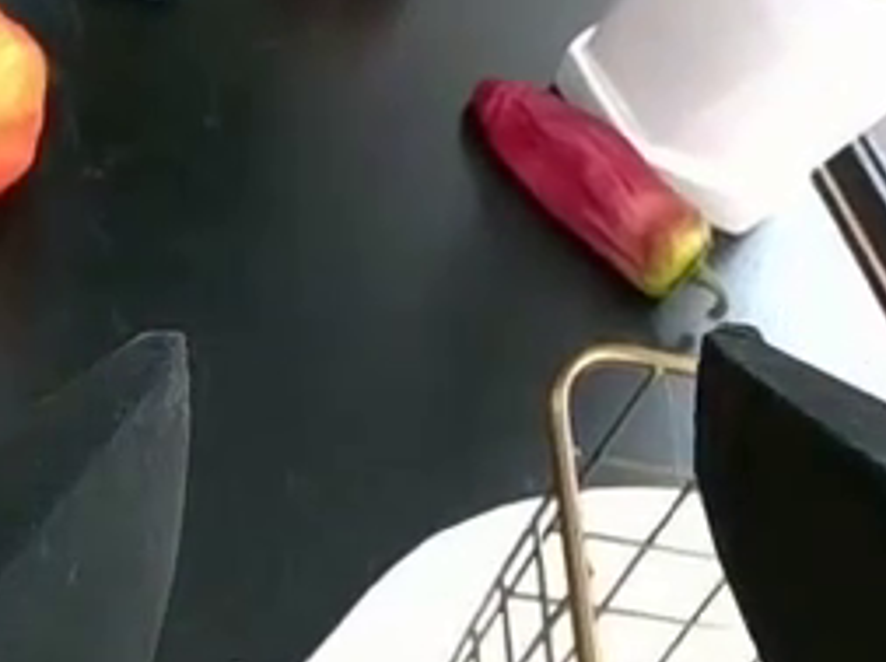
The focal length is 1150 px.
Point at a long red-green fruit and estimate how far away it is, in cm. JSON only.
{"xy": [579, 166], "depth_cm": 46.5}
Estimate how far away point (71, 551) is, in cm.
7.3
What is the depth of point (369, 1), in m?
0.541
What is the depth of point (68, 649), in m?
0.073
